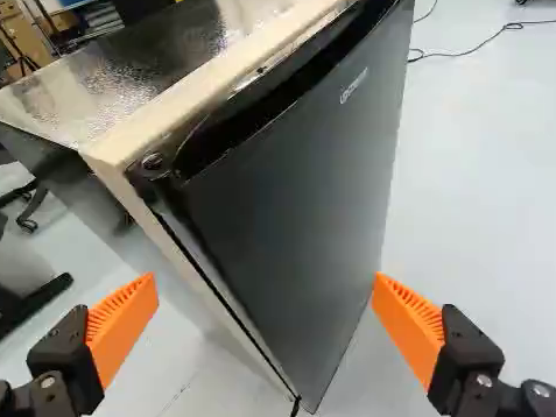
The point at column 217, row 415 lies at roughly 72.2 cm from the camera.
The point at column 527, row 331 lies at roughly 75.3 cm from the camera.
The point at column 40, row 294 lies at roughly 105.5 cm from the camera.
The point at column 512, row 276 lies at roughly 86.1 cm from the camera.
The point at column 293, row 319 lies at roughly 35.2 cm from the camera.
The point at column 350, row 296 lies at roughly 60.4 cm from the camera.
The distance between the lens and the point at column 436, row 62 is 190.0 cm.
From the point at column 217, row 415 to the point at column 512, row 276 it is 95.3 cm.
